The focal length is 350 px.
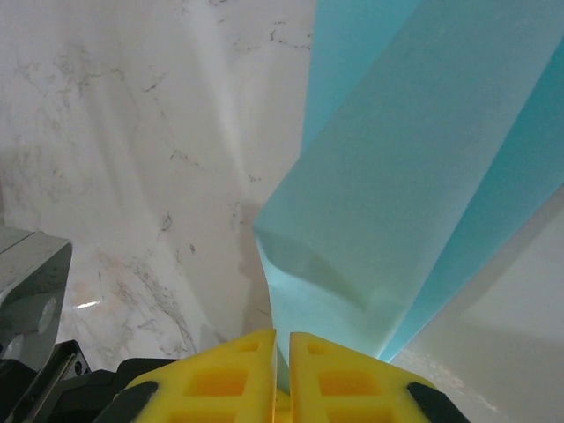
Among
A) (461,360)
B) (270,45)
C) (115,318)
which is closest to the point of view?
(461,360)

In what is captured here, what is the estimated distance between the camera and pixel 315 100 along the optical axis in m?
0.111

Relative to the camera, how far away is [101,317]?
0.270 metres

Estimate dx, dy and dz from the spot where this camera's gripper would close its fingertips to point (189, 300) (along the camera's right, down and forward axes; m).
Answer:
(-0.048, 0.008, 0.084)

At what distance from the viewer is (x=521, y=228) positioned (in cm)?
7.7

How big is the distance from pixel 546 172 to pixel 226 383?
7.9 cm

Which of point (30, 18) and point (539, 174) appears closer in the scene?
point (539, 174)

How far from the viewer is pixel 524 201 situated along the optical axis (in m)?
0.074

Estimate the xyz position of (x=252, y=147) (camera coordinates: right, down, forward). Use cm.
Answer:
(-1.1, -2.6, 13.3)

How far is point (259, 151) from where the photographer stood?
13.1 centimetres

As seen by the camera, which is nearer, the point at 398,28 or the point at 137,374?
the point at 398,28

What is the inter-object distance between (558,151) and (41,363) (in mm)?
160

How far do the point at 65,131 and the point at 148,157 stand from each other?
0.463 feet

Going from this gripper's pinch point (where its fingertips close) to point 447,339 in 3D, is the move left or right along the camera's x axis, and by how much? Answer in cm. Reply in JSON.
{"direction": "right", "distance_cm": 4.3}

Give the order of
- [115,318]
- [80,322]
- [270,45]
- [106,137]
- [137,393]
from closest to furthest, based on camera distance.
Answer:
[137,393], [270,45], [106,137], [115,318], [80,322]

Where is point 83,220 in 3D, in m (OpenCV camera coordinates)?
(-0.158, 0.005, 0.274)

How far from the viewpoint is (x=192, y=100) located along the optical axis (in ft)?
0.515

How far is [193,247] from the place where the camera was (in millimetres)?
169

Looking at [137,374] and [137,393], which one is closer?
[137,393]

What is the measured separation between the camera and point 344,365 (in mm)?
71

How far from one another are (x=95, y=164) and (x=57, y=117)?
8.7 cm

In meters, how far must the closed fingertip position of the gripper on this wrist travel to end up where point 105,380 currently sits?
0.073

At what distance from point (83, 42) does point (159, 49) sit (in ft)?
0.347

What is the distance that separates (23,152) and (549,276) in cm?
47.2

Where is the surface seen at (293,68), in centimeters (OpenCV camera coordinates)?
(0.4, -4.9, 11.6)

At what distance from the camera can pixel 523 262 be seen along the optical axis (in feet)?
0.256

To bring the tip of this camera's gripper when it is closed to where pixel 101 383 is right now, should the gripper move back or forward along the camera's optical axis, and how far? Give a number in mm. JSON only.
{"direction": "forward", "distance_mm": 27}
